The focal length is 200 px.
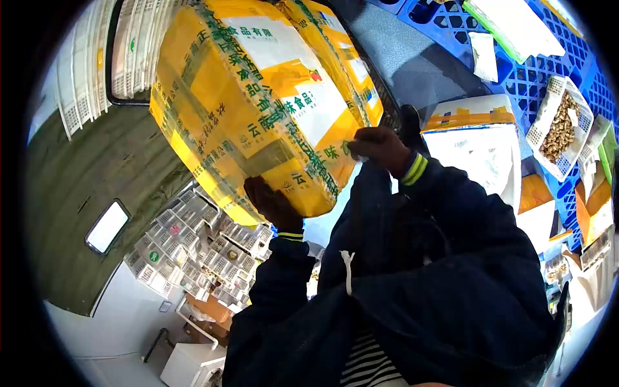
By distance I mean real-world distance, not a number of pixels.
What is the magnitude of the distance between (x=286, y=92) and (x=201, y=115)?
19.0cm

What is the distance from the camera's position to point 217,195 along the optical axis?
554 mm

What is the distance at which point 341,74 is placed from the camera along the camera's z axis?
19.30 inches

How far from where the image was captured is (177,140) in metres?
0.445

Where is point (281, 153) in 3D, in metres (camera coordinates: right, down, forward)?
(-0.073, -0.069, 0.329)

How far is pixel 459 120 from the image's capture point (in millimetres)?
593

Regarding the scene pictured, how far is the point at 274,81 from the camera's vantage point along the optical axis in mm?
311

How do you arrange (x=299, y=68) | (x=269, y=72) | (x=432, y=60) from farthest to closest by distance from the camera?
(x=432, y=60)
(x=299, y=68)
(x=269, y=72)

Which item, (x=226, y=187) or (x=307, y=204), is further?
(x=226, y=187)

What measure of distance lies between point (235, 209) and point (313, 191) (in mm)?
322

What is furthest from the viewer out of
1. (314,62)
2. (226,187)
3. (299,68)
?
(226,187)

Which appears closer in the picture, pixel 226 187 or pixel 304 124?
pixel 304 124

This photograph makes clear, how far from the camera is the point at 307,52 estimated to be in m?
0.429

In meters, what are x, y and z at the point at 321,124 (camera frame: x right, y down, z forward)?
(-0.006, -0.148, 0.406)

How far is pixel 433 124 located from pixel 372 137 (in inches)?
21.35

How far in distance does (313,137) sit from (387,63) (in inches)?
29.79

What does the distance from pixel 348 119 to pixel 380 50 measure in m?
0.582

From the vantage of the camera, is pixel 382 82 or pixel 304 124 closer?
pixel 304 124

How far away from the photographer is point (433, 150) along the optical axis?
0.723 metres

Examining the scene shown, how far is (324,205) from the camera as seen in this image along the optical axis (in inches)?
15.39

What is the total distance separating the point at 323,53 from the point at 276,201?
0.429 metres

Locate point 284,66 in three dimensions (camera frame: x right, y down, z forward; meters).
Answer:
(-0.083, -0.263, 0.344)

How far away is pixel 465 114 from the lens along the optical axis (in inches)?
23.48
